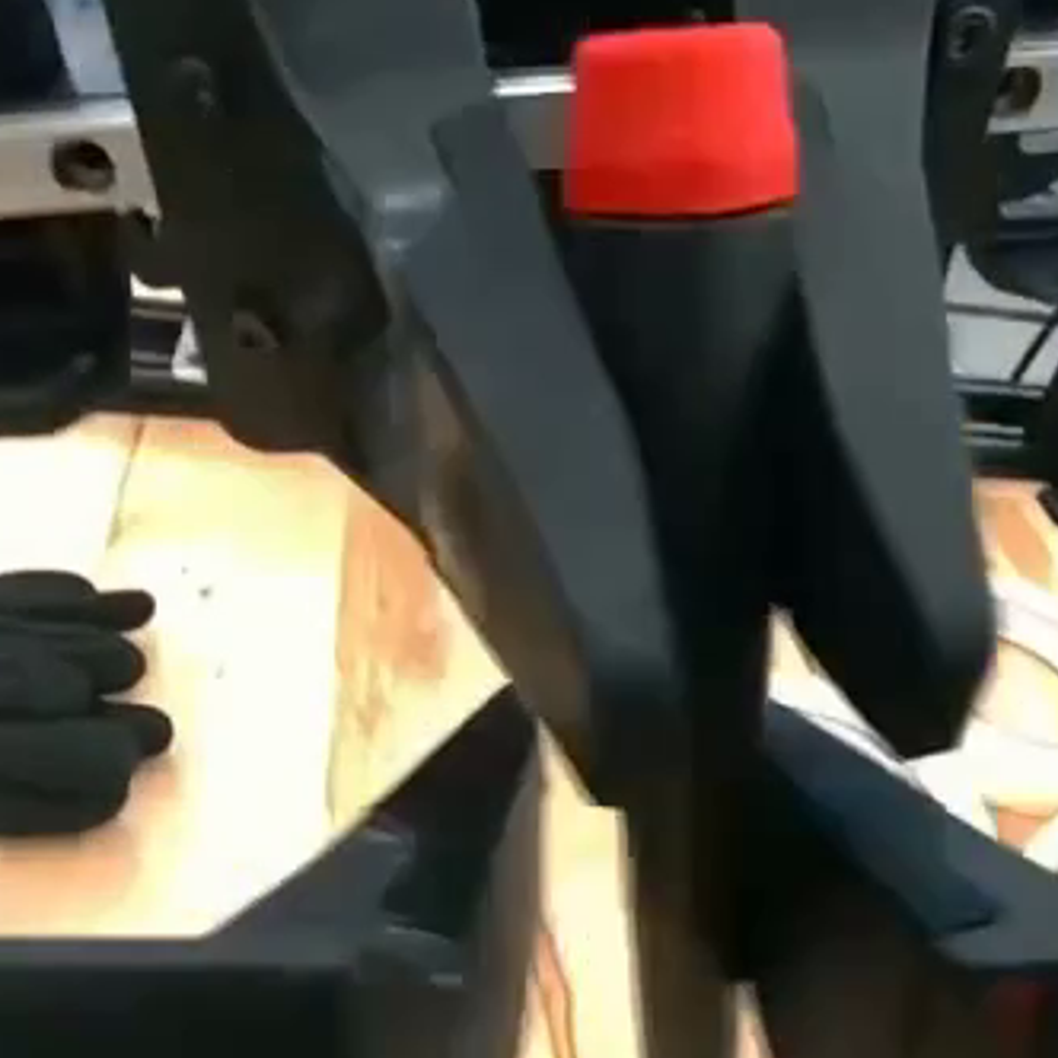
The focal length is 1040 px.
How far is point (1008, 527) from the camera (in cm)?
49.9
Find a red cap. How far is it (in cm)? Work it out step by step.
Location: (683, 144)
Edges: (568, 119), (791, 119)
Apparent size = 791 − 568 = 223 px
Physical size ≈ 1.3 cm
Depth = focal length × physical size / apparent size = 1040 × 1.3 / 223 = 6.1 cm
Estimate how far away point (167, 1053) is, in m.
0.036
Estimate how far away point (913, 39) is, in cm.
8.2
